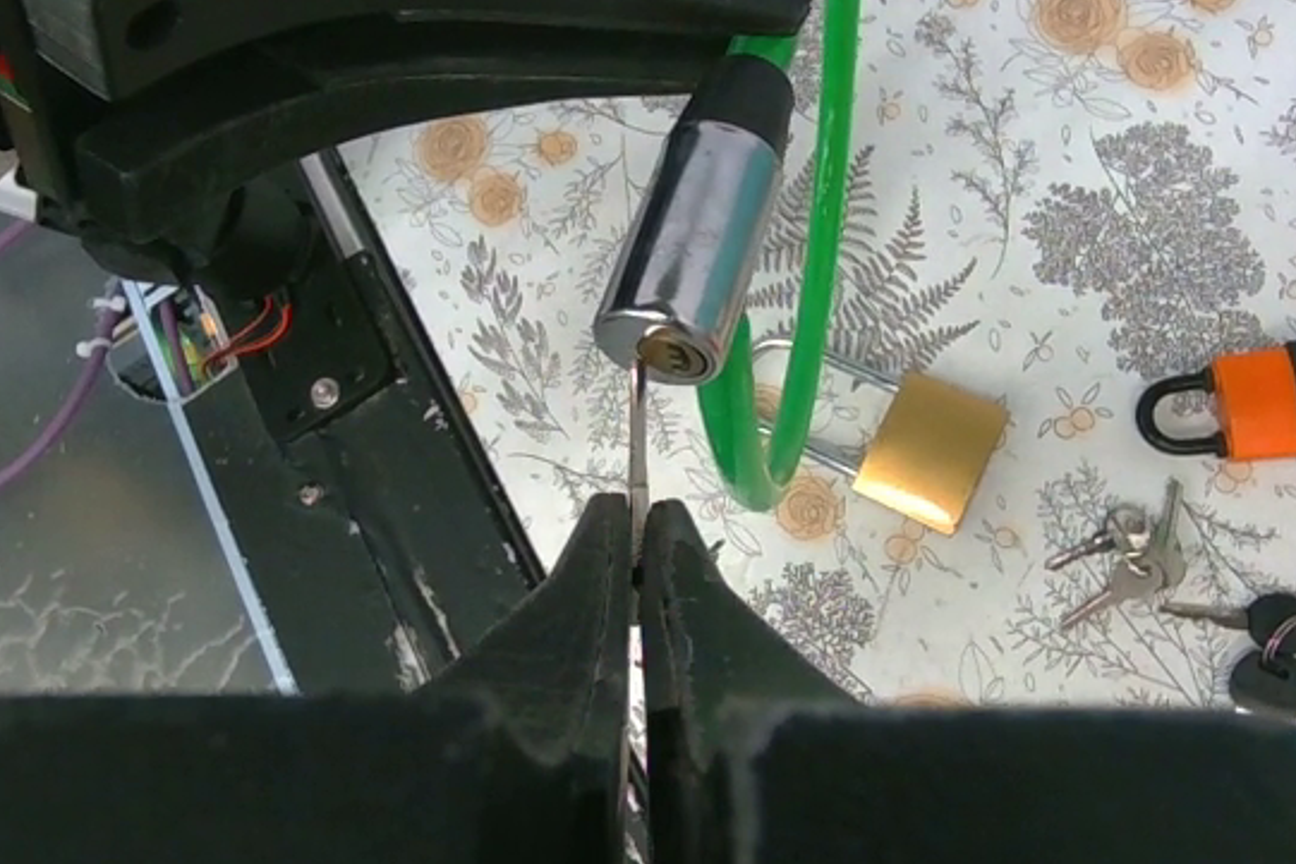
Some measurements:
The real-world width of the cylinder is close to 0.8 inches.
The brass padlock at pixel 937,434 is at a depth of 16.6 inches.
